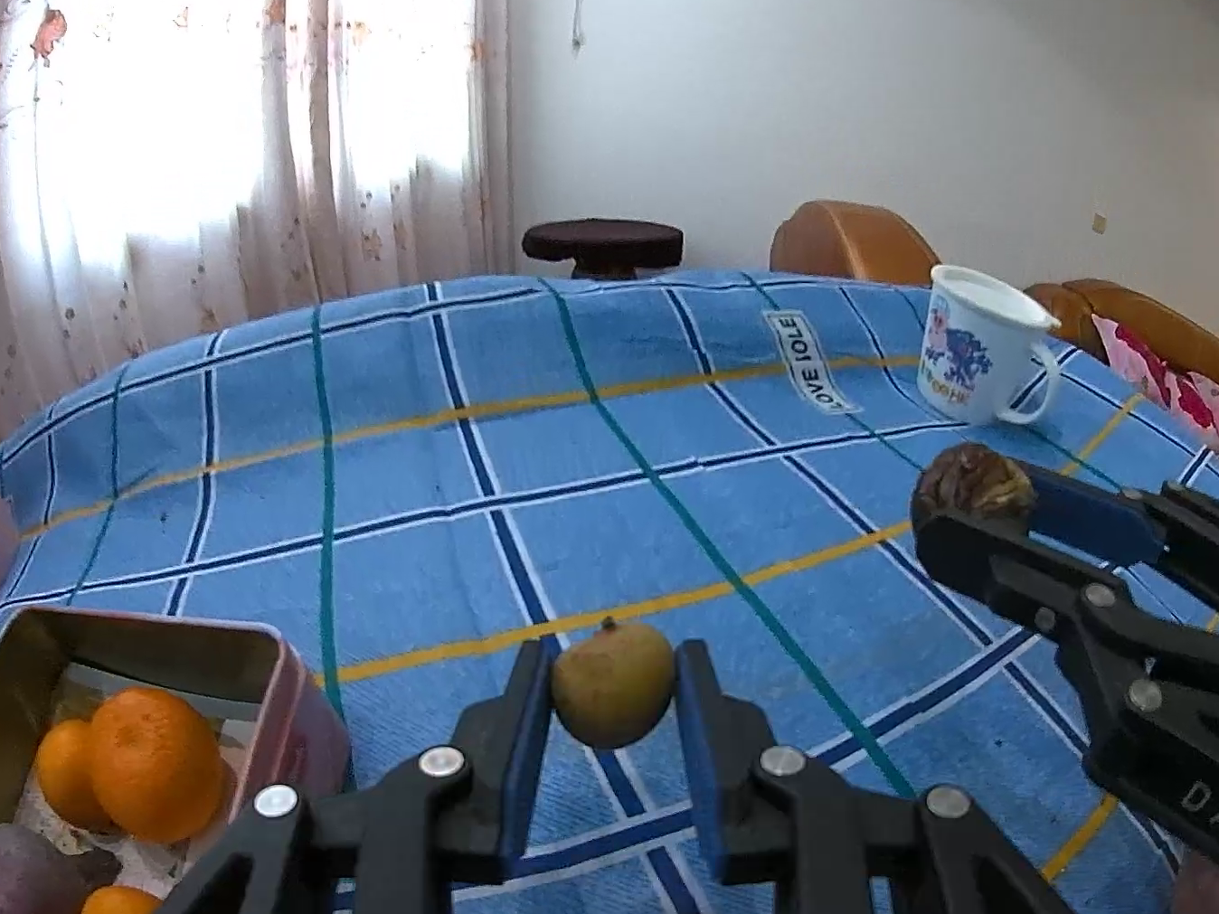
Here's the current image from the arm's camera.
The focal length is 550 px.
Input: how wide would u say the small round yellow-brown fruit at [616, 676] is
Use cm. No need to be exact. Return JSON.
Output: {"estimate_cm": 3}
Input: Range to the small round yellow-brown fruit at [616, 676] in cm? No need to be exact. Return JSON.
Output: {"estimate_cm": 11}
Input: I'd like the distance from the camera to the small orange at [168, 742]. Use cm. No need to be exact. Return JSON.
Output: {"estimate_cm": 11}
